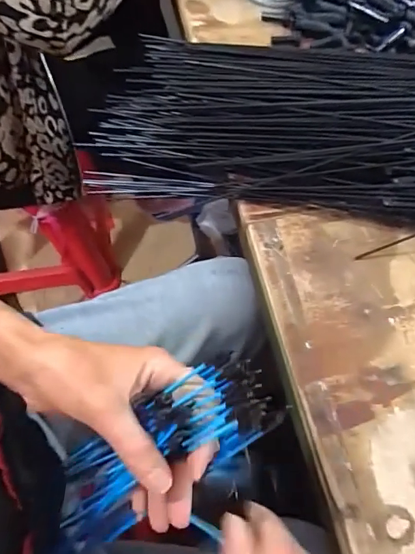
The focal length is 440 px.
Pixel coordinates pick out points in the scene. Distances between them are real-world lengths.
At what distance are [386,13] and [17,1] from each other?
1.446 ft

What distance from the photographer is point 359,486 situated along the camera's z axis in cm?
33.4

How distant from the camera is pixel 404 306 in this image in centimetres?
39.8

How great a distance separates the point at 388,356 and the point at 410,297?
64 mm

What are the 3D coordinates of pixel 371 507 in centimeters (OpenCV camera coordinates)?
(12.5, 17.2, 32.8)

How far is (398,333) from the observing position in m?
0.388

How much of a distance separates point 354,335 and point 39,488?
13.47 inches

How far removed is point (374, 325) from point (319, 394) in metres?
0.083

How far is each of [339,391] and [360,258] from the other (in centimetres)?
13.3

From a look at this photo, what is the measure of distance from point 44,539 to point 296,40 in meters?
0.617

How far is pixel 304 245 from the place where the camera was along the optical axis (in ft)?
1.395

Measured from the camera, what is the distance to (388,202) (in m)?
0.408

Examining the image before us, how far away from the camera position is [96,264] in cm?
111.3

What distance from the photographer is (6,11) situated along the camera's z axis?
1.613 feet

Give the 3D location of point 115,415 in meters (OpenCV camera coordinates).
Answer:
(-0.052, 0.081, 0.267)

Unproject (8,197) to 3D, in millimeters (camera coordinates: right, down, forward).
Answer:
(-326, -135, 755)

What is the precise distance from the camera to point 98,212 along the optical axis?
1222mm

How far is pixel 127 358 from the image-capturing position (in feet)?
0.970
